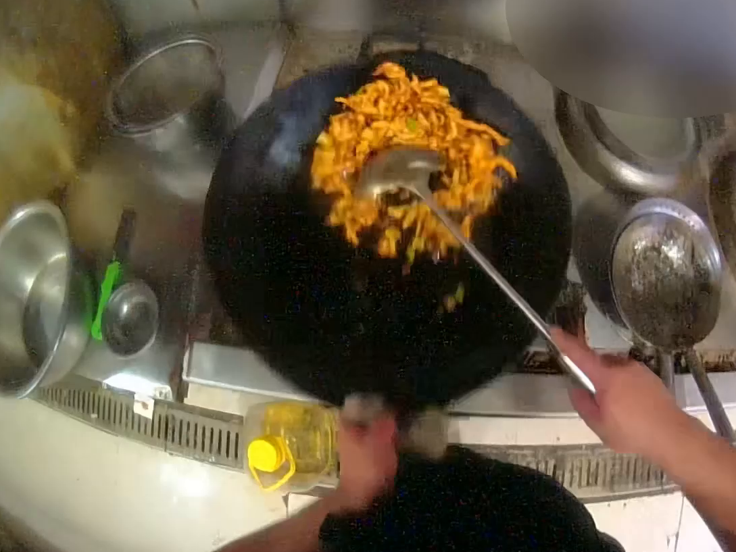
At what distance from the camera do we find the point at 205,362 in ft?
2.28

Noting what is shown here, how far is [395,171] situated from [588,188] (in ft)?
1.57

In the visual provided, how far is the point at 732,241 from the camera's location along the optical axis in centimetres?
66.7

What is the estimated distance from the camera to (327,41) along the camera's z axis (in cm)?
92.4

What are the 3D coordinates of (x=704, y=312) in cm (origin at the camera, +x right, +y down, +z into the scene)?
(61.5, 7.1, 58.1)

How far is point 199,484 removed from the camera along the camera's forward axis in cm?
123.0

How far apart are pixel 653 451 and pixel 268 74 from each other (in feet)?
3.33

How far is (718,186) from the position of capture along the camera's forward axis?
27.30 inches

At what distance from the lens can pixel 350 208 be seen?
638 mm

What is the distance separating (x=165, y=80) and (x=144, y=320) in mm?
463

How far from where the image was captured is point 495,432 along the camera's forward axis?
130.4 cm

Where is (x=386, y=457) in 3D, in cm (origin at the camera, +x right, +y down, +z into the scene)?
(1.4, 19.0, 40.9)

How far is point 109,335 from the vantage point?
0.67m

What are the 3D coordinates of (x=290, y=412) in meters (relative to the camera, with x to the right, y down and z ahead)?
(-0.266, 0.447, 1.310)

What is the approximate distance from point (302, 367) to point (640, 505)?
54.05 inches

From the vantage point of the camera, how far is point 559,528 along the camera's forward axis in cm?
37.8
